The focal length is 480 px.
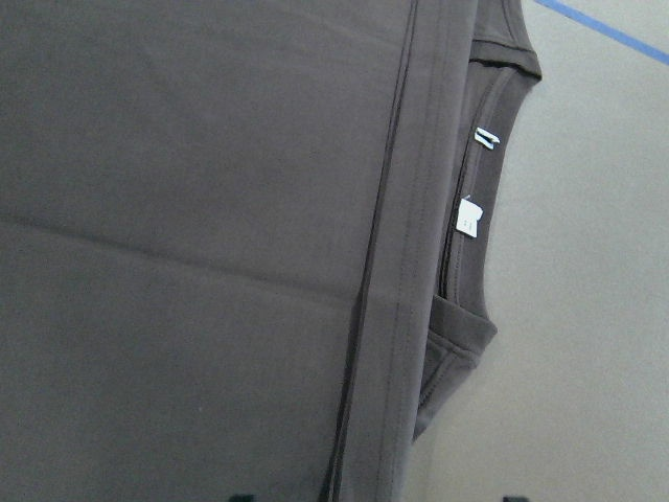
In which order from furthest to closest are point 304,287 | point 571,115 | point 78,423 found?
point 571,115 → point 304,287 → point 78,423

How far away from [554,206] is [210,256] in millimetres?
196

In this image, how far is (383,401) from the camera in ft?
0.708

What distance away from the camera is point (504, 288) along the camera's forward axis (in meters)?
0.253

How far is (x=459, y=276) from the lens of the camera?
246mm

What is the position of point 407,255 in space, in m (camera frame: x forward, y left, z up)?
(0.242, -0.036, -0.003)

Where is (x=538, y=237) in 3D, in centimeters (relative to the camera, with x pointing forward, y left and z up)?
(27.0, -11.3, 0.6)

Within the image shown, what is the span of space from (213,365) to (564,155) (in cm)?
23.8

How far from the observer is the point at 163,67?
241 mm

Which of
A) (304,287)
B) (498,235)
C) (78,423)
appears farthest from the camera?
(498,235)

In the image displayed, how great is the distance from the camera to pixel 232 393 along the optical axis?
7.89 inches

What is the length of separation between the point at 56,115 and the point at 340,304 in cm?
15.5

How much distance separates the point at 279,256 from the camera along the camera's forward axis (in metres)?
0.225

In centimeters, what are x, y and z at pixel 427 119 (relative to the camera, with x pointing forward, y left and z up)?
(27.3, -5.2, 7.3)

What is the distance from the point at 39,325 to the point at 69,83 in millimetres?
114

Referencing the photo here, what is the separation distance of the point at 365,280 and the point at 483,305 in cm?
6.3

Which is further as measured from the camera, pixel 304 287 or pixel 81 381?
pixel 304 287

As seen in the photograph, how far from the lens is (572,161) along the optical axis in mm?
295

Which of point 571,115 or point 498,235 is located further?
point 571,115

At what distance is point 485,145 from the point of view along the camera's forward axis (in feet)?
0.912

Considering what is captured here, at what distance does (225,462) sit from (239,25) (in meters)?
0.218

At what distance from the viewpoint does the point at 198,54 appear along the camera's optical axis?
0.249 metres

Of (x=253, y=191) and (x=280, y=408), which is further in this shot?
(x=253, y=191)
